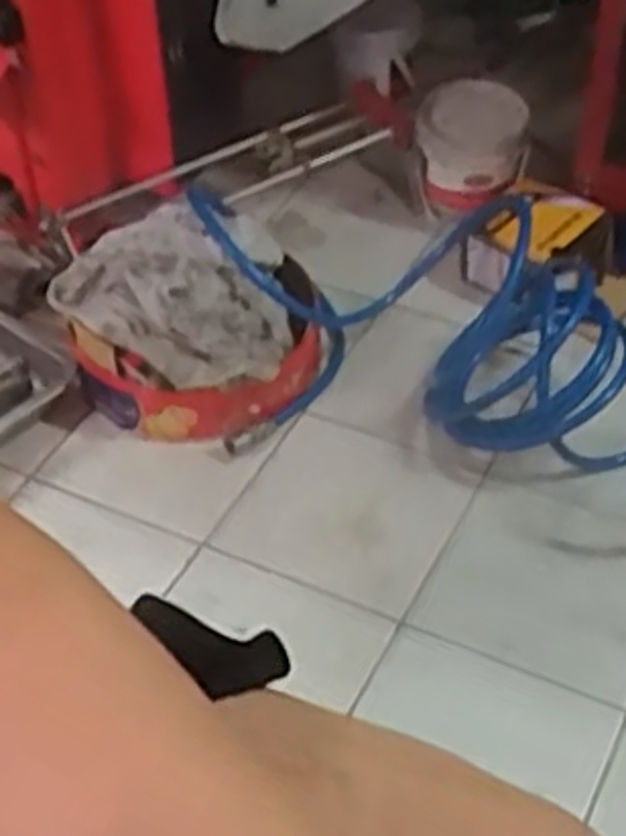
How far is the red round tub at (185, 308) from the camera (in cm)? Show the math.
Edges: (86, 390), (306, 277)
Real span ≈ 25.0 cm
Span in the image = √((306 - 86)² + (390 - 277)²) = 247 px
Focal length ≈ 1180 px
Depth = focal length · real span / span in the image = 1180 · 25.0 / 247 = 119.4 cm
